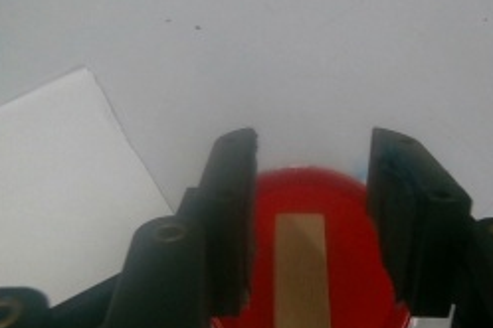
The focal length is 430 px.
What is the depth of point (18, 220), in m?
0.163
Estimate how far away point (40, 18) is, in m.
0.216
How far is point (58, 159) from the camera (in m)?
0.178
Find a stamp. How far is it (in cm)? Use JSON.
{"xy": [301, 275], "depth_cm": 12.3}
